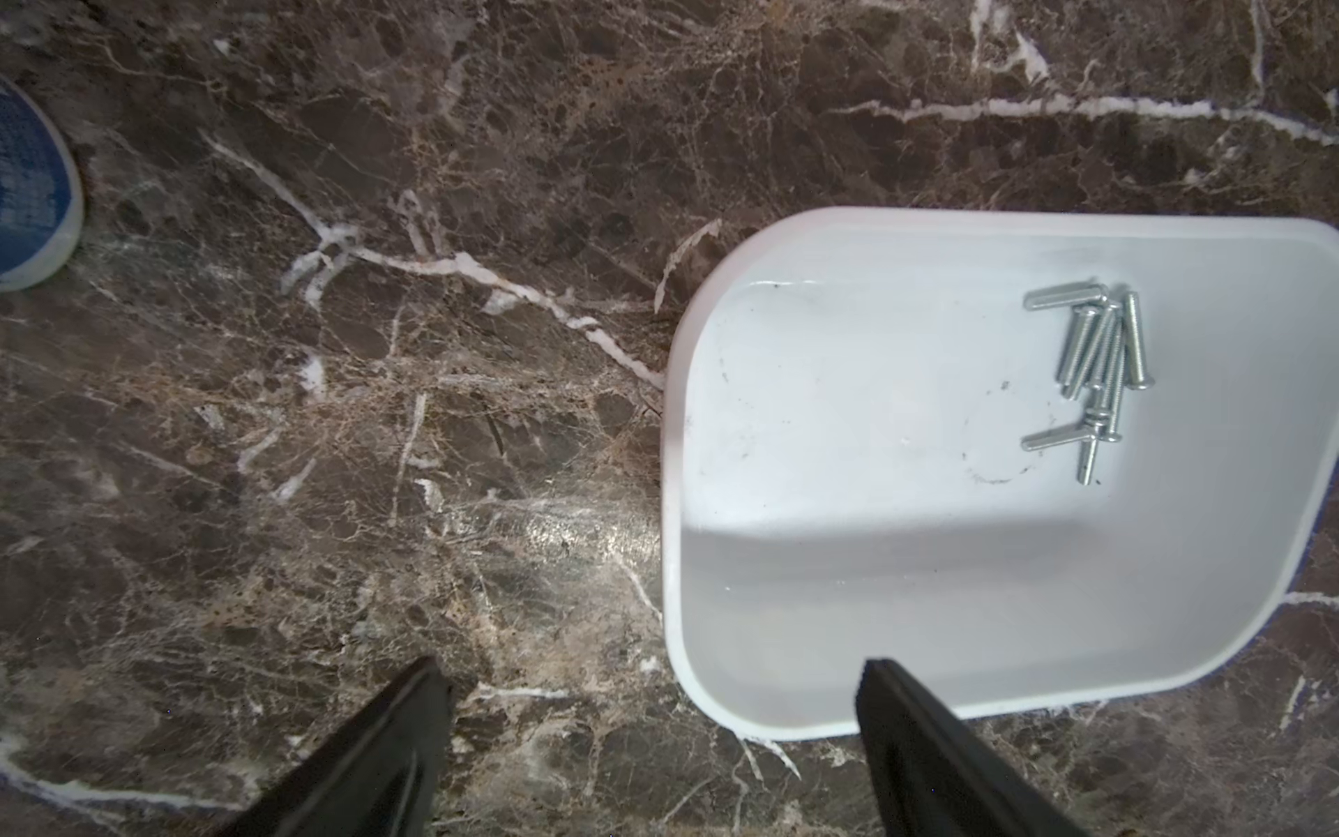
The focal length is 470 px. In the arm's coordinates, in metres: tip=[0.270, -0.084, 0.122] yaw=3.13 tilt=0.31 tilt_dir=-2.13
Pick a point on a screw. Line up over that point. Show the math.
Screw: pixel (1085, 291)
Where the gripper would land: (612, 488)
Gap right in the image ≈ 0.211 m
Gap up in the image ≈ 0.078 m
Image right, in the arm's axes = (cos(yaw), sin(yaw)) = (cos(3.13), sin(3.13)) = (-1.000, 0.012)
Image up, in the arm's axes = (-sin(yaw), cos(yaw)) = (-0.012, -1.000)
Move = gap right · image right + gap up · image up = 0.211 · (-1.000, 0.012) + 0.078 · (-0.012, -1.000) = (-0.212, -0.075) m
New position = tip + move = (0.270, -0.084) + (-0.212, -0.075) = (0.058, -0.159) m
Length of the move = √((-0.212)² + (-0.075)²) = 0.225 m
Lined up before the move (within 0.02 m)? 0.225 ≥ 0.02, so no
